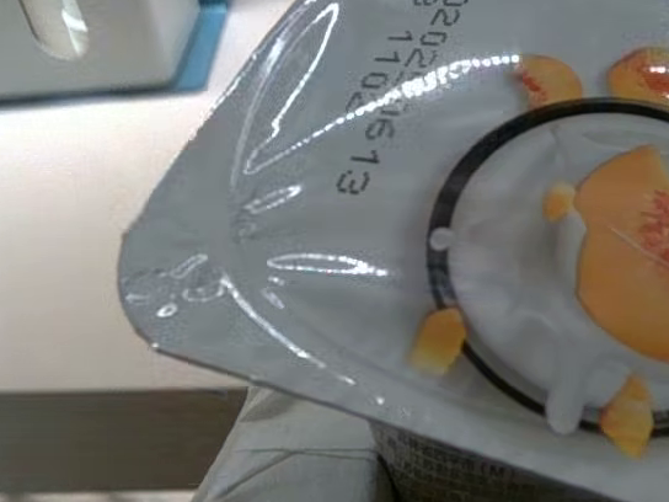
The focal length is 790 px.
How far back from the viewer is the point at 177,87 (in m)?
0.639

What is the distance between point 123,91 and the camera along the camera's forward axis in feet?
2.135

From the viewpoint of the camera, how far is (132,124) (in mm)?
608

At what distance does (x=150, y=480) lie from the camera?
17.90 inches

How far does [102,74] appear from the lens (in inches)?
25.06

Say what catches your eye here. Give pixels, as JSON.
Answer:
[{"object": "cup", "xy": [611, 241]}]

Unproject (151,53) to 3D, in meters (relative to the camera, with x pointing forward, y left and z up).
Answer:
(0.625, 0.130, 0.145)

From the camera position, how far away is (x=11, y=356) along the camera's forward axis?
43.5 cm

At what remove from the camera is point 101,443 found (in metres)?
0.435

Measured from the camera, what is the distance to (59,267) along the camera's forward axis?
48.9 cm
